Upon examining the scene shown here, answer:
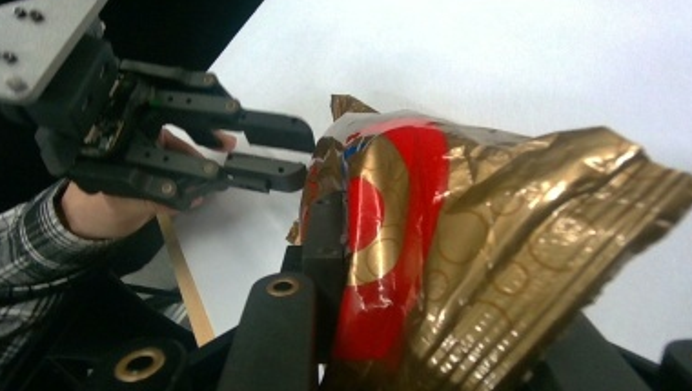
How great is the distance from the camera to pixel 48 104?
0.590ft

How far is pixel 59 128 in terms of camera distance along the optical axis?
0.190 meters

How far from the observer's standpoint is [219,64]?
40.9cm

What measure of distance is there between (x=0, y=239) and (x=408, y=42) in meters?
0.318

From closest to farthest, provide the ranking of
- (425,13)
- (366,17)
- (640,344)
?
1. (640,344)
2. (425,13)
3. (366,17)

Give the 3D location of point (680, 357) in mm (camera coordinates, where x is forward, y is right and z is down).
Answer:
(60, 52, 25)

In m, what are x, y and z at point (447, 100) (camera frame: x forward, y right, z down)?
(0.213, 0.054, -0.051)

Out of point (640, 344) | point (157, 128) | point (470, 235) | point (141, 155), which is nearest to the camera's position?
point (470, 235)

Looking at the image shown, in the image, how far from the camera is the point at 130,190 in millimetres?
197

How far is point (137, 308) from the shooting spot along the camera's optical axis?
433 mm

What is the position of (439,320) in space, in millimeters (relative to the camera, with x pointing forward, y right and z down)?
(62, 15, 20)

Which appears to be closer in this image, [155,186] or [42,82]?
[42,82]

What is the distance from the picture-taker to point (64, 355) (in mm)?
369

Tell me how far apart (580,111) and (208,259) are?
243mm

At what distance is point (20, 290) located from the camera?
280mm

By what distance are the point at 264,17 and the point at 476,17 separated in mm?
239

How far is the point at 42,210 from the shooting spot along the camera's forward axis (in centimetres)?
26.5

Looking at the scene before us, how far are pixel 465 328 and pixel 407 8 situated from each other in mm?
254

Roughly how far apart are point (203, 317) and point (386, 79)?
0.196 m

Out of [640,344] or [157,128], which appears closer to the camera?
[640,344]

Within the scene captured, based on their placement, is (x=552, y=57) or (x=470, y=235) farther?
(x=552, y=57)

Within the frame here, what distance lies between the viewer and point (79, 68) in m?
0.194

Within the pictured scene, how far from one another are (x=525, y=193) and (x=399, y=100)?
18.4 centimetres
